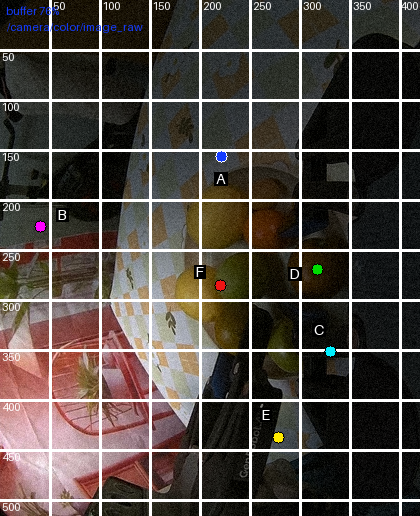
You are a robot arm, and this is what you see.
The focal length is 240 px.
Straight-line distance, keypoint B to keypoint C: 66.1 inches.
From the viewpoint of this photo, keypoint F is 7.9 inches away.
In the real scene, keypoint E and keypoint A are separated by 13.9 inches, point to point.
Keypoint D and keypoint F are 3.6 inches apart.
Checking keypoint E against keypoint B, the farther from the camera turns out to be keypoint B.
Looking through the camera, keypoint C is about 2.7 inches away.
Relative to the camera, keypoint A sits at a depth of 9.8 inches.
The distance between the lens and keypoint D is 5.0 inches.
